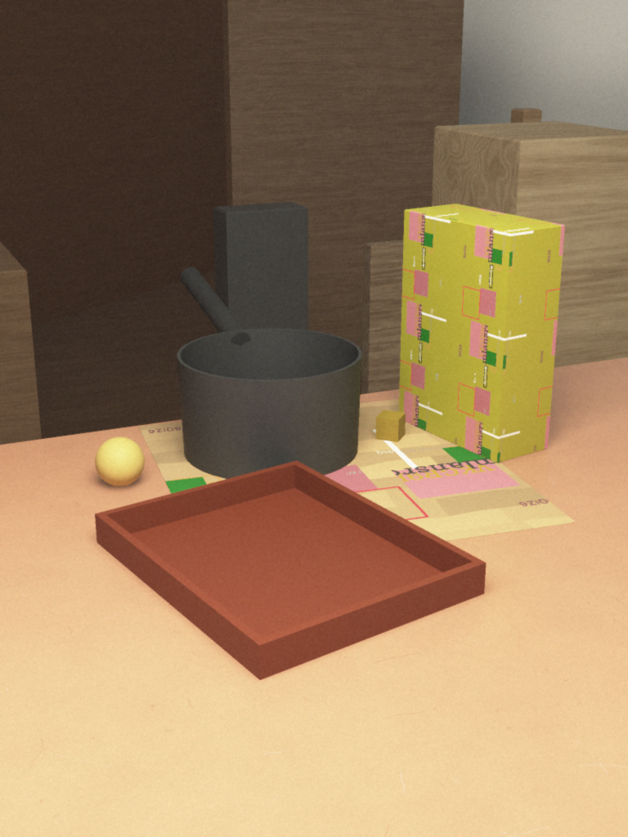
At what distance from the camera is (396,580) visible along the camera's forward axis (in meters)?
0.801

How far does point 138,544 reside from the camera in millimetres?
807

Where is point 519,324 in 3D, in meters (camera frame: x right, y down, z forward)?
(0.182, -0.083, 0.986)

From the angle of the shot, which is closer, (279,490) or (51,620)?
(51,620)

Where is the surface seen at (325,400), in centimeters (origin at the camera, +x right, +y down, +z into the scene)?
(1.0, -1.6, 96.8)

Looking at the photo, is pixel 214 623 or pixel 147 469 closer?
pixel 214 623

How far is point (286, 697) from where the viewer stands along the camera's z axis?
0.669 meters

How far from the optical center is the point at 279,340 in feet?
3.619

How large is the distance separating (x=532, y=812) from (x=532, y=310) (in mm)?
520

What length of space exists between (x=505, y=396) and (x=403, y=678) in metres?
0.379

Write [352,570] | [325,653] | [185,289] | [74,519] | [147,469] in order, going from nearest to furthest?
[325,653] < [352,570] < [74,519] < [147,469] < [185,289]

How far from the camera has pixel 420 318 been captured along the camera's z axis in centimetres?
107.1

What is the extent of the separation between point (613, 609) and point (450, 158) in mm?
1581

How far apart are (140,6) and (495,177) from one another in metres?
3.128

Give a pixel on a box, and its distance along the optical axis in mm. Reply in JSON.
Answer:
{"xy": [479, 327], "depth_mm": 1004}

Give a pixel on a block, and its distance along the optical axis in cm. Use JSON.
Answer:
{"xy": [390, 426], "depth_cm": 106.8}

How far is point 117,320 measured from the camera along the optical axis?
4585mm

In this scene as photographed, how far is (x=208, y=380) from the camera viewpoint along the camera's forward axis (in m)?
0.961

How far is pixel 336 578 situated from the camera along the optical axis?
80.4cm
